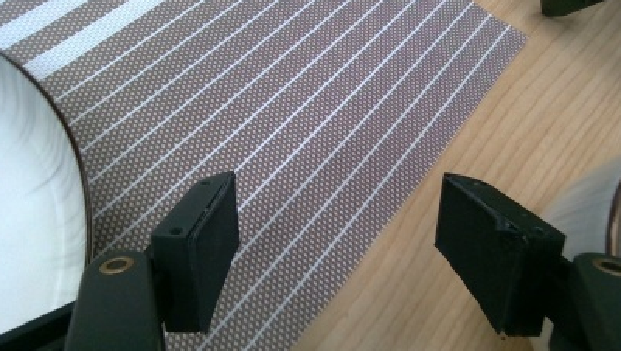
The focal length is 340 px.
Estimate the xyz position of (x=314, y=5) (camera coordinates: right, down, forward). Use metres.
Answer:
(0.002, -0.090, 0.178)

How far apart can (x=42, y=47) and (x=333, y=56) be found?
132 millimetres

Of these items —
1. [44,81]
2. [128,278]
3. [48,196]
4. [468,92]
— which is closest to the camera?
[128,278]

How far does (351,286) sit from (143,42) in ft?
0.47

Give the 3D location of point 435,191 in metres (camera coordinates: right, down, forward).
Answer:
(0.057, 0.007, 0.154)

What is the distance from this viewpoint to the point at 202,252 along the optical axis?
0.239 ft

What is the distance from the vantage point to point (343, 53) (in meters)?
0.17

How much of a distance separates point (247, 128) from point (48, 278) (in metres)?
0.09

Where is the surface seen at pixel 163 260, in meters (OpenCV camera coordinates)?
(-0.030, 0.017, 0.068)

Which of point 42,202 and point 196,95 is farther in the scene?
point 196,95

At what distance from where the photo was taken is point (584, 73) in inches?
7.59

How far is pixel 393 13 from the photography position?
18.5cm

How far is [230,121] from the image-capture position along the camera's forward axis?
0.491 ft

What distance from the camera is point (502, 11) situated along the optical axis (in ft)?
0.65

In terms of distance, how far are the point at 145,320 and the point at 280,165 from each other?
9.8 cm

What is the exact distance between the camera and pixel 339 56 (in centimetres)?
17.0

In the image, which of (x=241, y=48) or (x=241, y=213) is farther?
(x=241, y=48)

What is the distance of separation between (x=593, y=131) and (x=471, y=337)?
132 mm

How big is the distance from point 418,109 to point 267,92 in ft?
0.24

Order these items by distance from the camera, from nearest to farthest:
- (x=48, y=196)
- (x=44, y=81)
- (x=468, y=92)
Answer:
(x=48, y=196), (x=44, y=81), (x=468, y=92)

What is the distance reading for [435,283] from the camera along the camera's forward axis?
141mm

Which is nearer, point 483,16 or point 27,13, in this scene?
point 27,13

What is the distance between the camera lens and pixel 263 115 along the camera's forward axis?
0.502 feet
